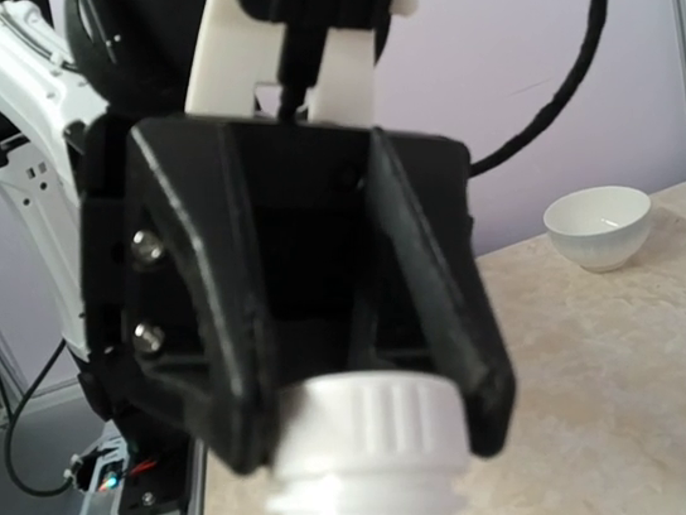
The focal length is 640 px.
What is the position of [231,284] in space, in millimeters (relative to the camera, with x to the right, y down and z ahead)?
(-17, 4, 95)

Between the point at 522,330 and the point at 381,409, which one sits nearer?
the point at 381,409

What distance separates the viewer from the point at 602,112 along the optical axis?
812 mm

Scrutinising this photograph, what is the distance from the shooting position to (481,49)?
2.486ft

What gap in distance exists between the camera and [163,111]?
0.212m

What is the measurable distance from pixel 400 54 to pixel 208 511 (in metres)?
0.542

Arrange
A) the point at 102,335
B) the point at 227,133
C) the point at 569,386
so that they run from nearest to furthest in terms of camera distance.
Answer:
the point at 227,133 < the point at 102,335 < the point at 569,386

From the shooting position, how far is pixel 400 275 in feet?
0.450

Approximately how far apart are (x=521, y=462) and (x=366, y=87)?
407 mm

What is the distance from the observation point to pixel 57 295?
516 millimetres

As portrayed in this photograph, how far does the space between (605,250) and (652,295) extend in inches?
2.72

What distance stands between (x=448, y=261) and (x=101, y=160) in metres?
0.091

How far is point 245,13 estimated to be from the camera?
14.0cm

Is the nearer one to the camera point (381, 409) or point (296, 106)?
point (381, 409)

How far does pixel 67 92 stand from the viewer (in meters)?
0.310

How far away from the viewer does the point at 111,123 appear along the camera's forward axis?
15.1 centimetres

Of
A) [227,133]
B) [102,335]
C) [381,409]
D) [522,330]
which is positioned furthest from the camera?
[522,330]

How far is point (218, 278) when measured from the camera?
0.095 metres

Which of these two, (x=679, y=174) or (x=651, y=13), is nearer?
(x=651, y=13)

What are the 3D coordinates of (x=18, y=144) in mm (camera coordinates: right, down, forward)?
(-243, -84, 449)

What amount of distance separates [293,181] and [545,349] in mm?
510

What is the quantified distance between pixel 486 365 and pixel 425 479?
2.0 cm

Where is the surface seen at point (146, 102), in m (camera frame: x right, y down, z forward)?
(-0.067, -0.053, 0.212)
